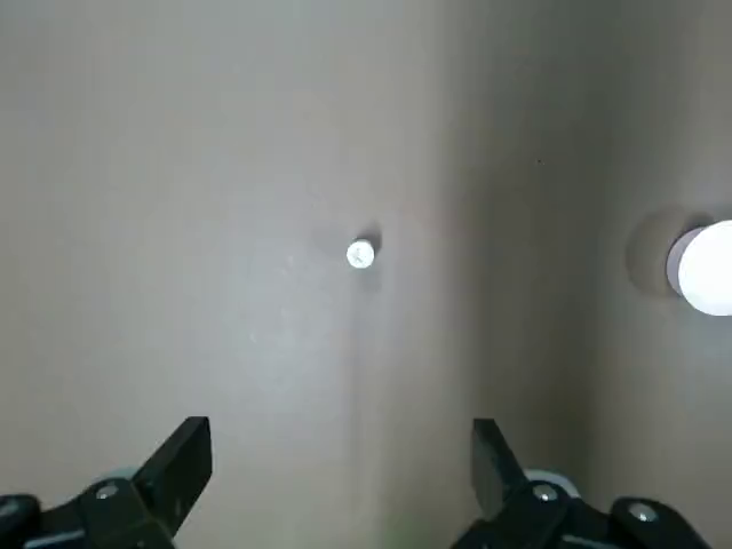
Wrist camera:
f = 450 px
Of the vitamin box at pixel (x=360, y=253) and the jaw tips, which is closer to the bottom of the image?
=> The jaw tips
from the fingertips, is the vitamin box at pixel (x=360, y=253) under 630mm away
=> Yes
